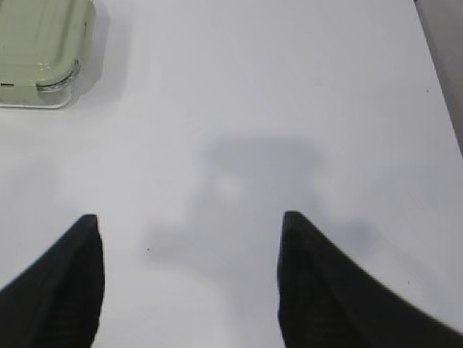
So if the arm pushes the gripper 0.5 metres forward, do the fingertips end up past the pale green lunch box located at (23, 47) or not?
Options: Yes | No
Yes
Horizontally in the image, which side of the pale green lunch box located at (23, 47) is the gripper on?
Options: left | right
right
